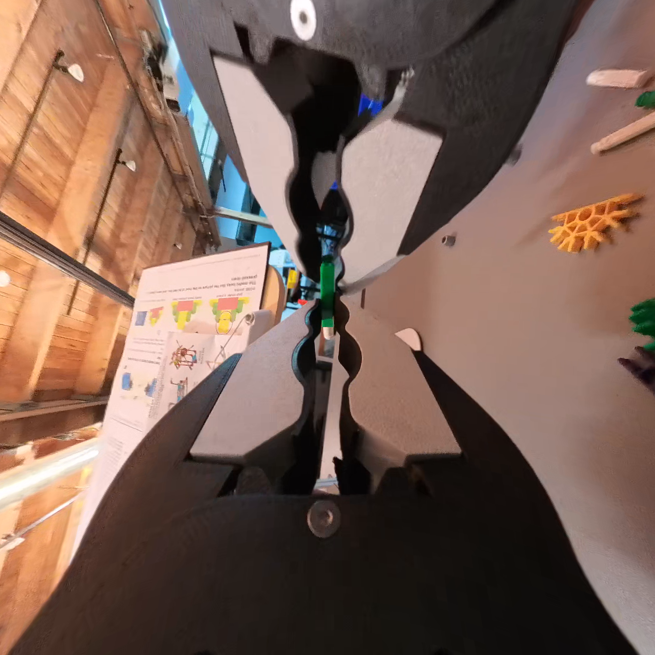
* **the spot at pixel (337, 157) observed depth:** 8 cm
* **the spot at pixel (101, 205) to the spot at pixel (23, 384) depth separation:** 106 cm
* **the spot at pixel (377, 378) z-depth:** 8 cm
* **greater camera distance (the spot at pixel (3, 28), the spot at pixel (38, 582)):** The spot at pixel (38, 582)
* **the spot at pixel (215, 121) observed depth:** 9 cm
